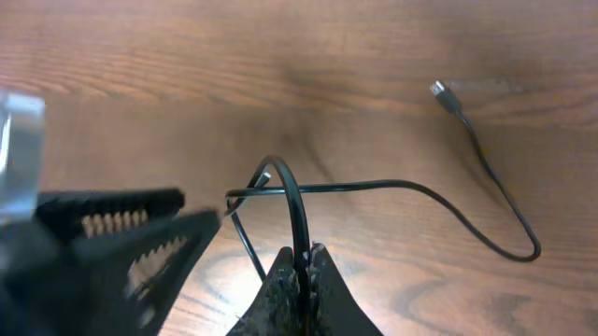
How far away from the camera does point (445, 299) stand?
31.2 centimetres

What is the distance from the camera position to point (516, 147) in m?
0.329

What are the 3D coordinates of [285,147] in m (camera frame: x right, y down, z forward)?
(-0.013, -0.023, 0.383)

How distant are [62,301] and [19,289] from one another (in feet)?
0.045

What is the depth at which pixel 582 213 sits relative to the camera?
0.997 feet

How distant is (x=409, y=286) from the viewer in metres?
0.322

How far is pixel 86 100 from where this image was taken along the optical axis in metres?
0.465

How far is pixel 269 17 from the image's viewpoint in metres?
0.429

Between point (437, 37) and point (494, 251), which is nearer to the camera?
point (494, 251)

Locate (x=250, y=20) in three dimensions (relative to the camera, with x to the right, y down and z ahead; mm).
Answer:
(-65, -211, 434)

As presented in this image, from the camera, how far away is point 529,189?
318mm

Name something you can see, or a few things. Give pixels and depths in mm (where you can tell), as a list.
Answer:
- cable [375, 183]
- small plug [437, 89]: 359 mm

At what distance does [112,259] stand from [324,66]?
341mm

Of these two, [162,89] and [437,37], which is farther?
[162,89]

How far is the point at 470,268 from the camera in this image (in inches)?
12.36

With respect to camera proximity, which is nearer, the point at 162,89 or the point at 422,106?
the point at 422,106

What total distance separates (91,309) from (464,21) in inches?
17.65

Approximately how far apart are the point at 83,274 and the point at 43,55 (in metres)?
0.568
